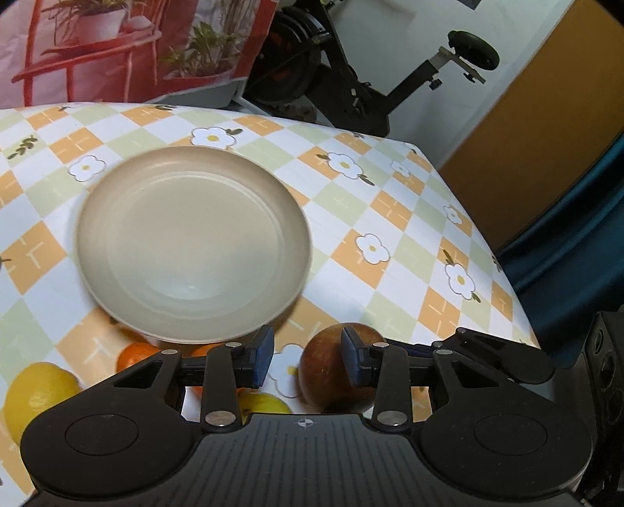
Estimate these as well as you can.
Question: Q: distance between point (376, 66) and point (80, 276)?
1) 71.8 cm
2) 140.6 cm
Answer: 2) 140.6 cm

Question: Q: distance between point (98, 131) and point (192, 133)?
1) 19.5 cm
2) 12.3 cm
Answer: 2) 12.3 cm

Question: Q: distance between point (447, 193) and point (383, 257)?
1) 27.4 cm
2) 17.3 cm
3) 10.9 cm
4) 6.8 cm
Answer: 1) 27.4 cm

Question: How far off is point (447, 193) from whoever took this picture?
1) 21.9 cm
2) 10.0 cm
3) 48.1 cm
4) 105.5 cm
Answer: 3) 48.1 cm

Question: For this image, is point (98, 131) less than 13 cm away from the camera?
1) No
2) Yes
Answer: 1) No

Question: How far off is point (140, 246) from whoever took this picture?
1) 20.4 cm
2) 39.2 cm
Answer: 1) 20.4 cm

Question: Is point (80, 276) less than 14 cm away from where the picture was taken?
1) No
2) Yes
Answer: 1) No

